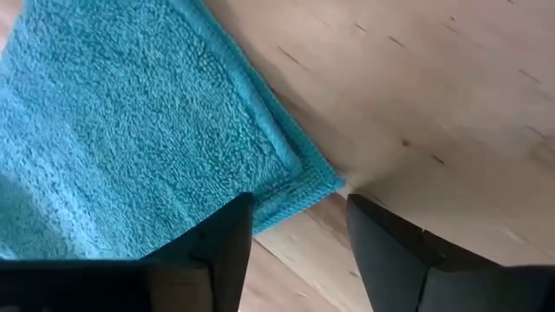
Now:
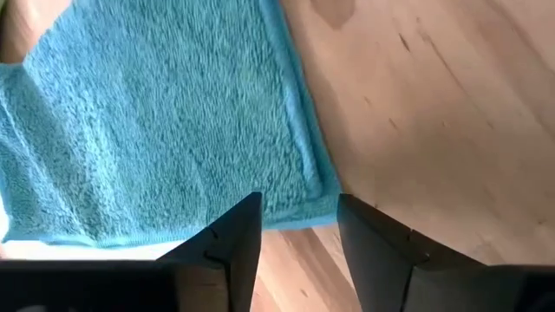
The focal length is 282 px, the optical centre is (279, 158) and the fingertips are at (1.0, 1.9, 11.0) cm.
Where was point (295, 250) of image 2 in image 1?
[328, 226]
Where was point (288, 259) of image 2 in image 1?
[322, 242]
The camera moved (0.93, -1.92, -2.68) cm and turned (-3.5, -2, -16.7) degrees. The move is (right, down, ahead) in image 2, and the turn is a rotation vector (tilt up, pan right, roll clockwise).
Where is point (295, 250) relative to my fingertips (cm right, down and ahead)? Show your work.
In image 1: (328, 226)
Lens distortion: small
Corrected for the turn = (328, 226) rotated by (3.5, 2, 16.7) degrees = (318, 221)
Shift in y = 221 - 250 = -29 px
Pixels from centre = 221 - 158 = 63 px
Depth = (focal length * move down - pixels from centre * move ahead) / shift = (282 * (-1.92) - 63 * (-2.68)) / (-29) = (-541.44 - (-168.84)) / (-29) = -372.6 / (-29) = 12.8 cm
Right of the camera = (x - centre x) * depth / focal length = (295 - 279) * 12.8 / 282 = 0.7 cm
Down from the camera = (y - centre y) * depth / focal length = (250 - 158) * 12.8 / 282 = 4.2 cm
Offset = (right, down, depth) - fingertips = (0.7, 4.2, 12.8) - (1.0, 1.9, 11.0) = (-0.3, 2.3, 1.8) cm
Would closing now pinch that exact spot? no
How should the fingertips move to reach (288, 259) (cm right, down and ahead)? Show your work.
In image 1: (322, 242)
Lens distortion: small
Corrected for the turn = (322, 242) rotated by (3.5, 2, 16.7) degrees = (308, 234)
Shift in y = 234 - 259 = -25 px
Pixels from centre = 234 - 158 = 76 px
Depth = (focal length * move down - pixels from centre * move ahead) / shift = (282 * (-1.92) - 76 * (-2.68)) / (-25) = (-541.44 - (-203.68)) / (-25) = -337.76 / (-25) = 13.5 cm
Right of the camera = (x - centre x) * depth / focal length = (288 - 279) * 13.5 / 282 = 0.4 cm
Down from the camera = (y - centre y) * depth / focal length = (259 - 158) * 13.5 / 282 = 4.8 cm
Offset = (right, down, depth) - fingertips = (0.4, 4.8, 13.5) - (1.0, 1.9, 11.0) = (-0.6, 2.9, 2.5) cm
Would closing now pinch that exact spot? no
